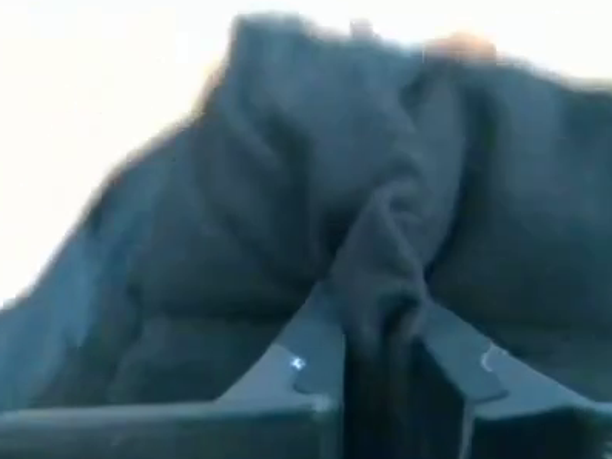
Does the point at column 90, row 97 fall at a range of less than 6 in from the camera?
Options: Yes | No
No
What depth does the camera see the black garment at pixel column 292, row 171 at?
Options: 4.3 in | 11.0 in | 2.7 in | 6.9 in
6.9 in
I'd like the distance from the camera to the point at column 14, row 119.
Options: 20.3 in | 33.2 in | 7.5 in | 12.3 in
12.3 in
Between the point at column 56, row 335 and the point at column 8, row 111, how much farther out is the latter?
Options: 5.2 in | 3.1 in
5.2 in
